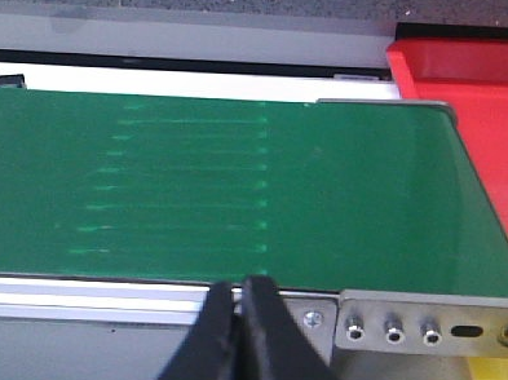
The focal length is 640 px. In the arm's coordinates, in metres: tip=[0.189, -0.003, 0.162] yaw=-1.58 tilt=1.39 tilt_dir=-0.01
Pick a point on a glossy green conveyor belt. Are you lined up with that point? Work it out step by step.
Glossy green conveyor belt: pixel (328, 195)
Spot straight below the gripper: below the picture
Error right in the picture ≈ 0.037 m
Error up in the picture ≈ 0.157 m
Picture right, in the arm's axes = (cos(yaw), sin(yaw)) = (cos(-1.58), sin(-1.58)) = (-0.009, -1.000)
Picture up, in the arm's axes = (-sin(yaw), cos(yaw)) = (1.000, -0.009)
Move = error right * picture right + error up * picture up = 0.037 * (-0.009, -1.000) + 0.157 * (1.000, -0.009) = (0.157, -0.038) m
Goal = tip + move = (0.189, -0.003) + (0.157, -0.038) = (0.346, -0.041) m
Distance to move = sqrt(0.157^2 + (-0.038)^2) = 0.162 m
Lined up (within 0.02 m)? 0.162 >= 0.02, so no
